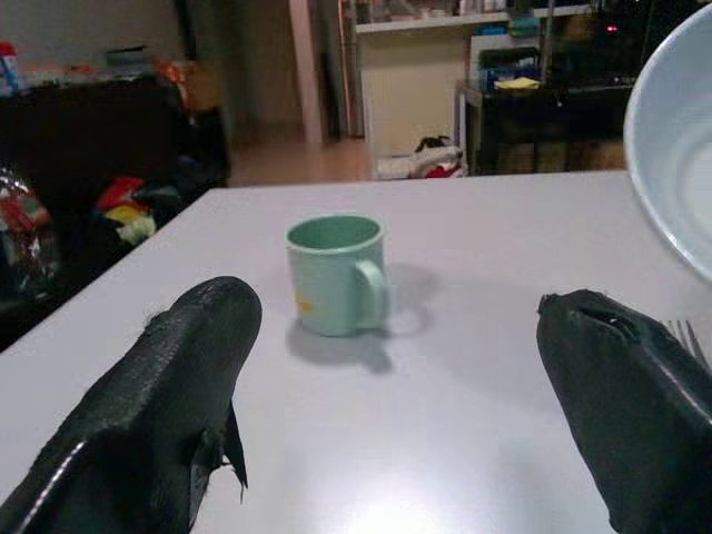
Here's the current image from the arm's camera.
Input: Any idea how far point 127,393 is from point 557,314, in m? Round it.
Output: 0.08m
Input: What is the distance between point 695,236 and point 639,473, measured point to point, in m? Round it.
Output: 0.16m
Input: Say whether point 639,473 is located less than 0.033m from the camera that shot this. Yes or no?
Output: no
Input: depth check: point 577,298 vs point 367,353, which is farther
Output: point 367,353
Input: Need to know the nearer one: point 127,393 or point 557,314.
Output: point 127,393
